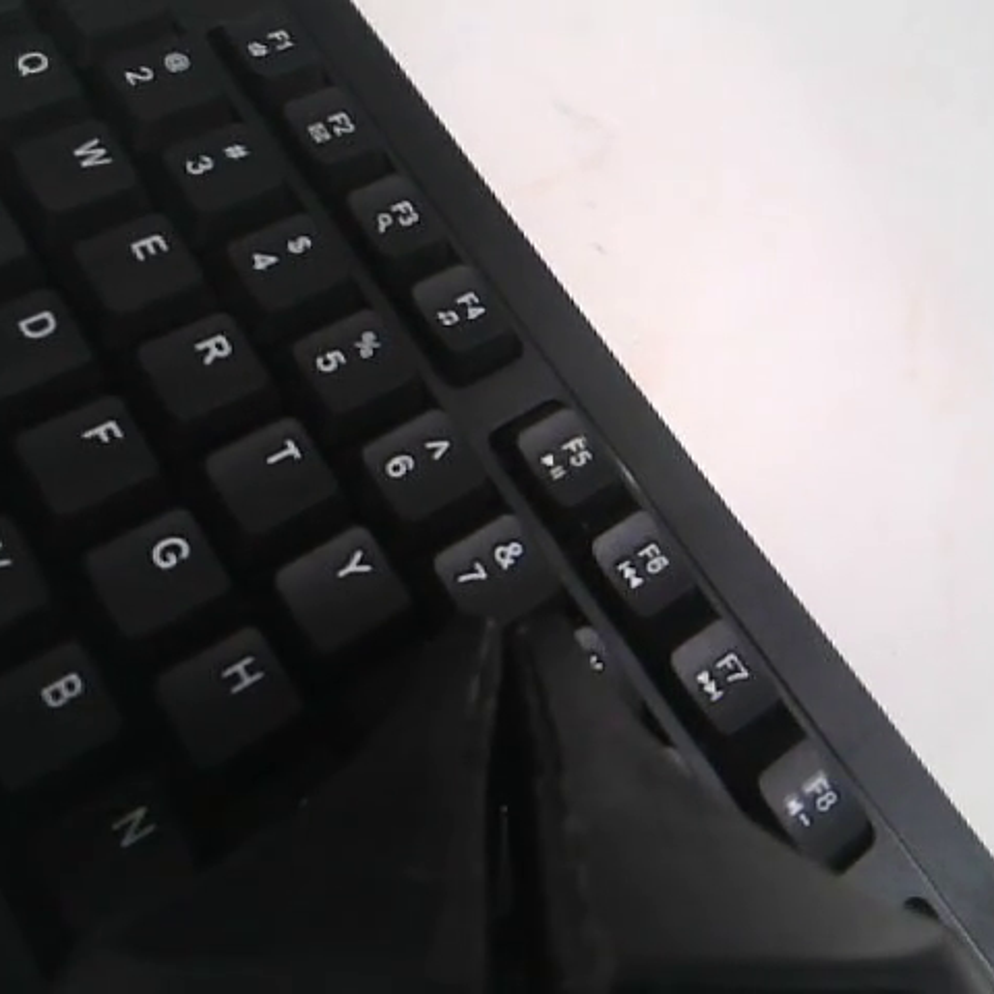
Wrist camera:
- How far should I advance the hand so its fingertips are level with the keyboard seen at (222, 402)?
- Only counting the approach direction, the keyboard seen at (222, 402) is forward of the fingertip plane by 1.4 inches.
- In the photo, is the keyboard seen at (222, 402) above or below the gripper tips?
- The keyboard seen at (222, 402) appears above the gripper tips in the photo.
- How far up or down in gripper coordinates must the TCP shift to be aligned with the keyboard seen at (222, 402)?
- The TCP, moving up or down in the end effector's frame to center on the keyboard seen at (222, 402), needs to go 1.2 inches up.
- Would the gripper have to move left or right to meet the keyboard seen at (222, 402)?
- Relative to the gripper, the keyboard seen at (222, 402) is on the left.
